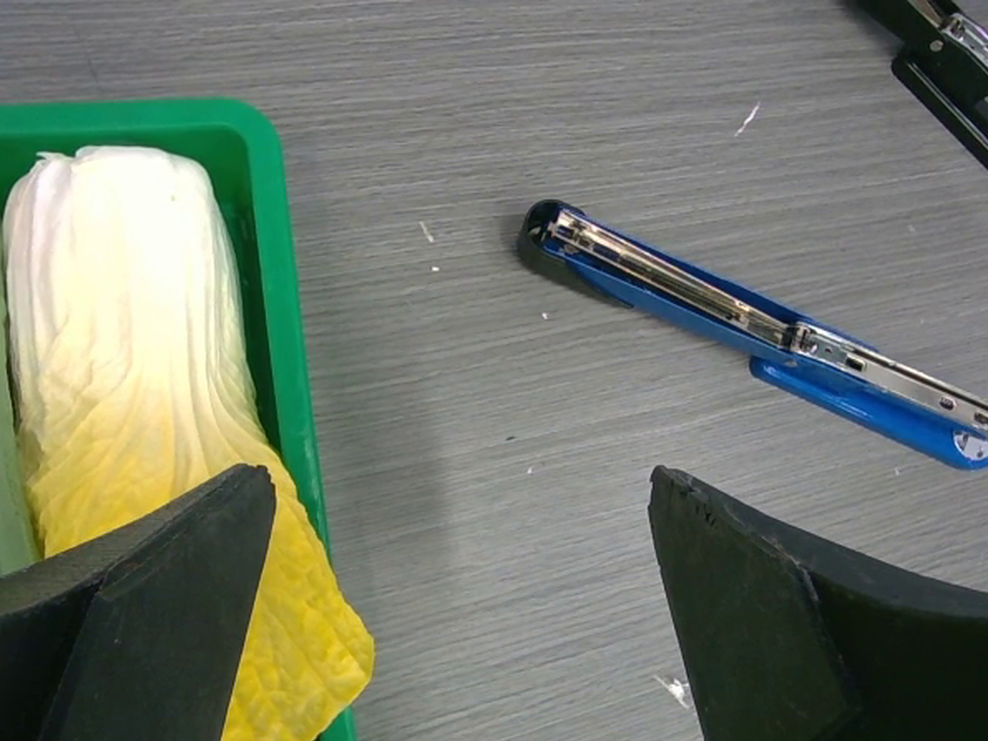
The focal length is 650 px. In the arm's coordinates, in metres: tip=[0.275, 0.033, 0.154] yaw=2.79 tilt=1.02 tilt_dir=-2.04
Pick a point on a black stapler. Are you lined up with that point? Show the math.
Black stapler: pixel (957, 68)
Spot straight below the gripper: (400, 484)
Error right in the image ≈ 0.293 m
Error up in the image ≈ 0.223 m
Image right, in the arm's axes = (cos(yaw), sin(yaw)) = (cos(2.79), sin(2.79)) = (-0.939, 0.344)
Image up, in the arm's axes = (-sin(yaw), cos(yaw)) = (-0.344, -0.939)
Move = error right × image right + error up × image up = 0.293 × (-0.939, 0.344) + 0.223 × (-0.344, -0.939) = (-0.352, -0.109) m
New position = tip + move = (0.275, 0.033) + (-0.352, -0.109) = (-0.077, -0.076) m
Length of the move = √((-0.352)² + (-0.109)²) = 0.368 m
Lined up (within 0.02 m)? 0.368 ≥ 0.02, so no
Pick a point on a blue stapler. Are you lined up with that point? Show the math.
Blue stapler: pixel (754, 318)
Spot straight below the gripper: (400, 484)
Error right in the image ≈ 0.162 m
Error up in the image ≈ 0.078 m
Image right, in the arm's axes = (cos(yaw), sin(yaw)) = (cos(2.79), sin(2.79)) = (-0.939, 0.344)
Image up, in the arm's axes = (-sin(yaw), cos(yaw)) = (-0.344, -0.939)
Move = error right × image right + error up × image up = 0.162 × (-0.939, 0.344) + 0.078 × (-0.344, -0.939) = (-0.179, -0.018) m
New position = tip + move = (0.275, 0.033) + (-0.179, -0.018) = (0.096, 0.015) m
Length of the move = √((-0.179)² + (-0.018)²) = 0.180 m
Lined up (within 0.02 m)? 0.180 ≥ 0.02, so no
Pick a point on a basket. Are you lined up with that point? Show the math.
Basket: pixel (276, 250)
Spot straight below the gripper: (400, 484)
Error right in the image ≈ -0.050 m
Error up in the image ≈ 0.079 m
Image right, in the arm's axes = (cos(yaw), sin(yaw)) = (cos(2.79), sin(2.79)) = (-0.939, 0.344)
Image up, in the arm's axes = (-sin(yaw), cos(yaw)) = (-0.344, -0.939)
Move = error right × image right + error up × image up = -0.050 × (-0.939, 0.344) + 0.079 × (-0.344, -0.939) = (0.020, -0.091) m
New position = tip + move = (0.275, 0.033) + (0.020, -0.091) = (0.295, -0.058) m
Length of the move = √(0.020² + (-0.091)²) = 0.093 m
Lined up (within 0.02 m)? 0.093 ≥ 0.02, so no
